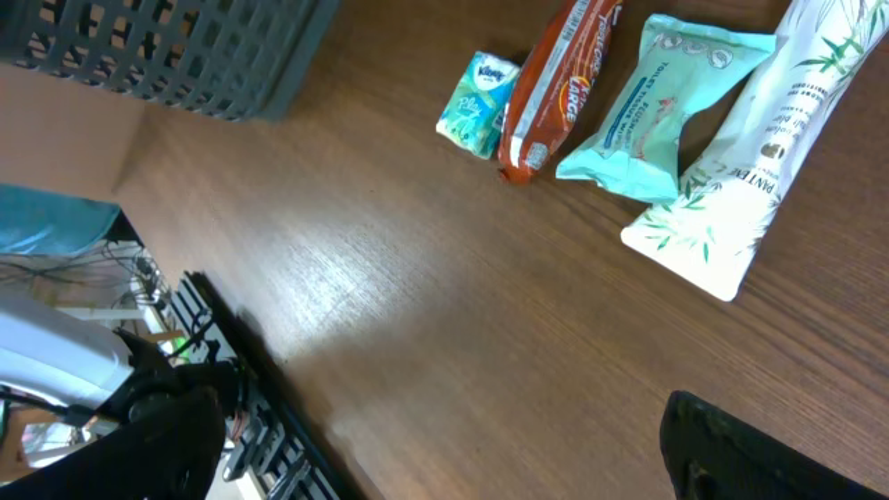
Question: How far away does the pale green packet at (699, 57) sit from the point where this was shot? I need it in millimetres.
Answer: Roughly 268 mm

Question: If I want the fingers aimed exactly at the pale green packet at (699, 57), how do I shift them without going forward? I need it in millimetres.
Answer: Right by 154 mm / up by 64 mm

